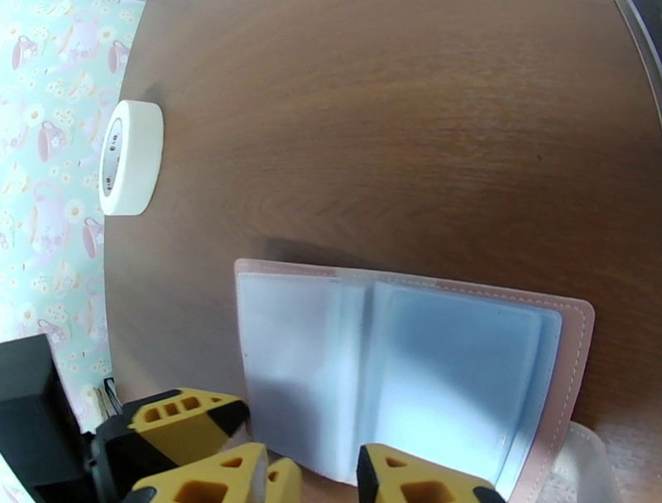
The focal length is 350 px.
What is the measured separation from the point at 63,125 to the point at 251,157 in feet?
1.442

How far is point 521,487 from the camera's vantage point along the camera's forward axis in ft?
0.314

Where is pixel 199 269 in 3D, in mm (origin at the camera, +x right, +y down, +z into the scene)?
(-86, -3, 227)

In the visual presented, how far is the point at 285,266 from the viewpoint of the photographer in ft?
0.560

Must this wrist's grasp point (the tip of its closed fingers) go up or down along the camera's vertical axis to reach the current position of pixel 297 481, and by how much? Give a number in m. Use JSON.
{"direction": "down", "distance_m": 0.039}

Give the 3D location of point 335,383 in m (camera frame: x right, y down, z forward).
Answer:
(0.004, 0.048, 0.148)

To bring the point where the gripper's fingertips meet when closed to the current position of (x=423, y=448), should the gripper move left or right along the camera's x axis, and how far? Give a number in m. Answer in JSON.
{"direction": "right", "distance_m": 0.037}

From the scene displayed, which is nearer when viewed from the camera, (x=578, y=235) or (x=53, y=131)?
(x=578, y=235)

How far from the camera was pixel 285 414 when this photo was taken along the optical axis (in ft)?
0.566

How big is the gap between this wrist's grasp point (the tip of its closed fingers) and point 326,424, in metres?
0.068

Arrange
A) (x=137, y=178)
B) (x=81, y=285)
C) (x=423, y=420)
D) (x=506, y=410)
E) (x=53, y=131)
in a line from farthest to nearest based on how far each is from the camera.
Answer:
(x=81, y=285), (x=53, y=131), (x=137, y=178), (x=423, y=420), (x=506, y=410)

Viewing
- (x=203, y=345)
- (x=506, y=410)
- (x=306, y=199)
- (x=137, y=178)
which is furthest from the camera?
(x=137, y=178)

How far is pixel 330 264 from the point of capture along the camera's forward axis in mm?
152

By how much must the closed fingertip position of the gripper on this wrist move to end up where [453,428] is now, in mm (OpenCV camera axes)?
(45, 9, 24)

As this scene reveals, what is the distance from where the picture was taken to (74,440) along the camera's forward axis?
0.087 meters

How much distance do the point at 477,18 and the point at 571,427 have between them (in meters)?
0.152

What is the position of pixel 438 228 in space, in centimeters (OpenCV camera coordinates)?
(4.0, -1.6, 11.8)

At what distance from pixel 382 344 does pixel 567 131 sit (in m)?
0.104

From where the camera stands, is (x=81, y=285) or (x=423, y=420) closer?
(x=423, y=420)

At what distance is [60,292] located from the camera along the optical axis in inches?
16.81

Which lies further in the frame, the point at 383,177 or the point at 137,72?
the point at 137,72

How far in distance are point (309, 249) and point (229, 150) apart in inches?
3.49

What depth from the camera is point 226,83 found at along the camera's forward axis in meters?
0.197

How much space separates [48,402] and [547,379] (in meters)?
0.158

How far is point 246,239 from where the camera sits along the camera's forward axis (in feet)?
0.625

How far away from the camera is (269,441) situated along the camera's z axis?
18.5 cm

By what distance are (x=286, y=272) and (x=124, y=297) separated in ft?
0.940
